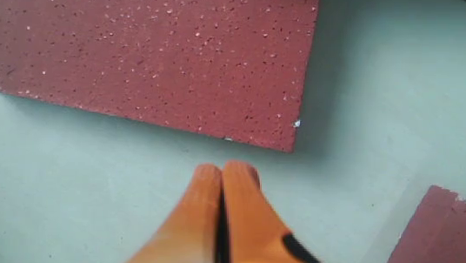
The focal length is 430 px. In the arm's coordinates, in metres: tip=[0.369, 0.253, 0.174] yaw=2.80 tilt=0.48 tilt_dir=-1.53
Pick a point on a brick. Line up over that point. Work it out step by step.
Brick: at (156, 33)
Going straight down, the gripper lands at: (271, 149)
Offset right in the picture ~ -0.071 m
Offset up in the picture ~ 0.074 m
Picture right, in the arm's axes = (cos(yaw), sin(yaw)) = (cos(2.80), sin(2.80)) = (-0.942, 0.335)
Picture up, in the arm's axes = (-sin(yaw), cos(yaw)) = (-0.335, -0.942)
Move = offset right * picture right + offset up * picture up = -0.071 * (-0.942, 0.335) + 0.074 * (-0.335, -0.942) = (0.042, -0.093) m
New position = tip + move = (0.369, 0.253) + (0.042, -0.093) = (0.411, 0.160) m
Length of the move = sqrt(0.042**2 + (-0.093)**2) = 0.102 m
Lined up already (within 0.02 m)? 0.102 >= 0.02, so no
